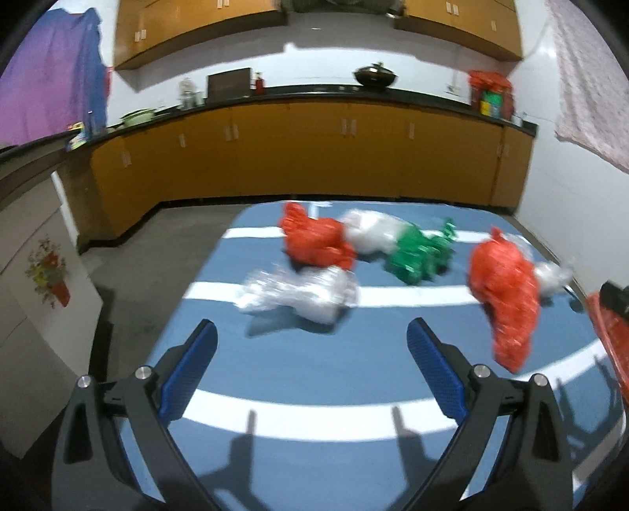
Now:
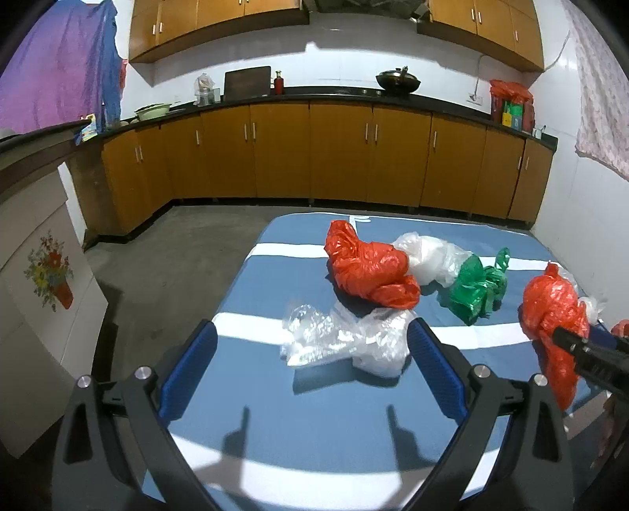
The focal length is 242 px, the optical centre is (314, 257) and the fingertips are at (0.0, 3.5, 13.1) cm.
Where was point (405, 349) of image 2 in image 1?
[336, 298]
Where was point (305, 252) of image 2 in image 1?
[268, 233]
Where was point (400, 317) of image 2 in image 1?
[331, 272]
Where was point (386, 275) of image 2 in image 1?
[323, 241]
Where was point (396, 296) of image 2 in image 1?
[333, 258]
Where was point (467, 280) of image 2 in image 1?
[407, 246]
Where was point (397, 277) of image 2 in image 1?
[333, 242]
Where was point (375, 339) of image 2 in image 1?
[309, 289]
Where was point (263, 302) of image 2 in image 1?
[229, 273]
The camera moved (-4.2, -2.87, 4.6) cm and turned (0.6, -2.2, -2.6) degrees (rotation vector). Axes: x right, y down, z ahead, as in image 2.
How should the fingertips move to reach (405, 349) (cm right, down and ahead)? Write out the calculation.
In image 1: (336, 298)
Lens distortion: too large to triangulate
Depth ≈ 15.4 cm
Right of the camera ≈ 6.4 cm
Down from the camera ≈ 6.5 cm
From the fingertips = (right, down, depth) - fingertips = (6.4, 6.5, 15.4) - (0.0, 3.5, 13.1) = (6.4, 3.0, 2.3) cm
Between the fingers? no
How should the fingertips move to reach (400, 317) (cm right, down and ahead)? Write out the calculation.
In image 1: (331, 272)
Lens distortion: too large to triangulate
Depth ≈ 16.6 cm
Right of the camera ≈ 6.3 cm
Down from the camera ≈ 4.4 cm
From the fingertips = (right, down, depth) - fingertips = (6.3, 4.4, 16.6) - (0.0, 3.5, 13.1) = (6.3, 0.9, 3.5) cm
Between the fingers? no
